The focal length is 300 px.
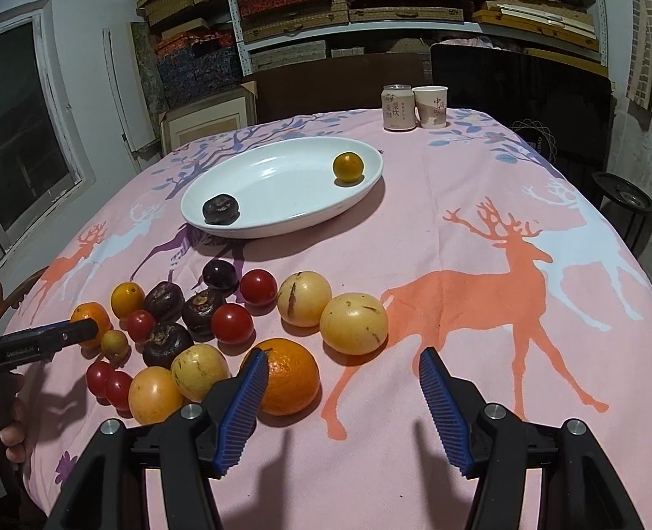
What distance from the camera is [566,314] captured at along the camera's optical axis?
16.8cm

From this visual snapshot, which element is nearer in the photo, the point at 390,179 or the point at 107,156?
the point at 390,179

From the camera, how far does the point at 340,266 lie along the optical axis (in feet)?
0.829

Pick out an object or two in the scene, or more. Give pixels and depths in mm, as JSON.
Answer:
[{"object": "pale yellow fruit", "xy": [353, 323], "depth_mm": 173}, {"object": "white plate", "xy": [266, 175], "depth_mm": 426}]

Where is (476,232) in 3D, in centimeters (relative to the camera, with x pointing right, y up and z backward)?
(14.1, 3.1, -25.3)

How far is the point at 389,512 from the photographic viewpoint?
0.106 meters

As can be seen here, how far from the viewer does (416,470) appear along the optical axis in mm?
120

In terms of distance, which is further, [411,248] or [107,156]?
[107,156]

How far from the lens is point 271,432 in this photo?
0.497ft

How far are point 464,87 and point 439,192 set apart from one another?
1.124m

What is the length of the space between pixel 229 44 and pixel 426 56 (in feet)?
3.493

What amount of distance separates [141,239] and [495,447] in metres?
0.448

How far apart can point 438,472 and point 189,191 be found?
1.311 feet

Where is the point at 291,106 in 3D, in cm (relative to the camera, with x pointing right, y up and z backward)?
(-18.4, 79.9, -134.2)

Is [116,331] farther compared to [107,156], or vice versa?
[107,156]

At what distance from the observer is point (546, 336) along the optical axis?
0.161 metres

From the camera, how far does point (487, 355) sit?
0.538ft

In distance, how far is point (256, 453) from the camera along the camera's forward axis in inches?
5.59
